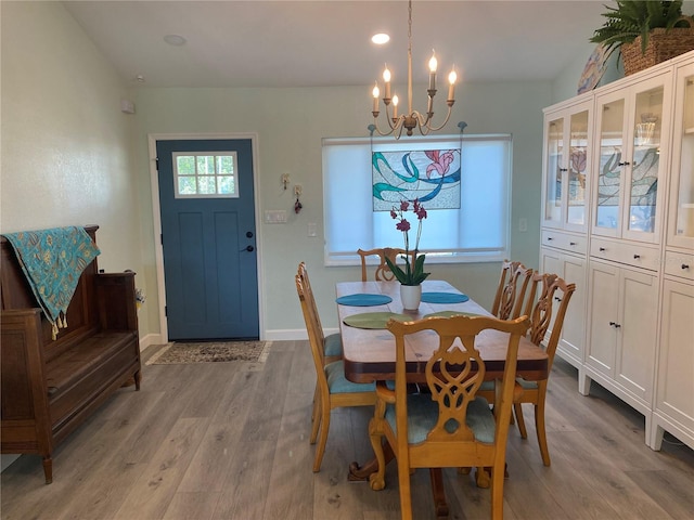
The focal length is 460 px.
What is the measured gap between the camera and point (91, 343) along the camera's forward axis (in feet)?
9.98

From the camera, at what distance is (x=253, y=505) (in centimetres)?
207

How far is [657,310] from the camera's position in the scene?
2.45m

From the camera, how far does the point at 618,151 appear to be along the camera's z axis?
112 inches

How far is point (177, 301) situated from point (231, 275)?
0.59 metres

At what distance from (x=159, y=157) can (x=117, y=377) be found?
217 centimetres

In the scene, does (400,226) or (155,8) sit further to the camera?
(155,8)

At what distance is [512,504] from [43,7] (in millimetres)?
3944

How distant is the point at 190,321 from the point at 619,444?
3.66 meters

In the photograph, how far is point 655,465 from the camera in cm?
233

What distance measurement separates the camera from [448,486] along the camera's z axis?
7.16 ft

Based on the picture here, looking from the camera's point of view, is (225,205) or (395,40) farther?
(225,205)

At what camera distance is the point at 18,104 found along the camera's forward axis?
2.70 metres

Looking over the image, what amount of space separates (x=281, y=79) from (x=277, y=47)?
467mm

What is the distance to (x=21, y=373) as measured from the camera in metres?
2.22

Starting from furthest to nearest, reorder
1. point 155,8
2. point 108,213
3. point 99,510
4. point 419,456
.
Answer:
1. point 108,213
2. point 155,8
3. point 99,510
4. point 419,456

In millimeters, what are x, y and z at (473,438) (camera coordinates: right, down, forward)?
(483, 682, 1747)

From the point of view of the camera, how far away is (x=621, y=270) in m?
2.76

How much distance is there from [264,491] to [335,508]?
1.21 feet

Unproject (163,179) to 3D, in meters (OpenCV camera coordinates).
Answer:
(-1.74, -0.77, 4.33)

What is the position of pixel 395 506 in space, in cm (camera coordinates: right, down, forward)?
(22, 110, 204)

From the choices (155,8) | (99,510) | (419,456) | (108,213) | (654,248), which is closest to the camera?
(419,456)

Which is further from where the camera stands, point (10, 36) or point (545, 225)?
point (545, 225)
